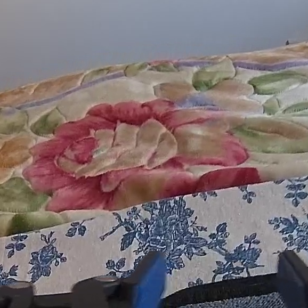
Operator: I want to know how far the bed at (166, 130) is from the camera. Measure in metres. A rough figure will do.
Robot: Approximately 0.48 metres.
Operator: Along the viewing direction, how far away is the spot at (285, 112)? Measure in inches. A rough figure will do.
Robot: About 20 inches.
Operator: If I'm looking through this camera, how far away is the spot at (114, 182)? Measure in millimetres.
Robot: Close to 389 millimetres.
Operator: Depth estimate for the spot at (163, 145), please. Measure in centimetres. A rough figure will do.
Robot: The depth is 45 centimetres.
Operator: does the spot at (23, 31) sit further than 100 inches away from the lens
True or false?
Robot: false
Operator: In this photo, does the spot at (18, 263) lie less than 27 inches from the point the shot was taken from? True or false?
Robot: true
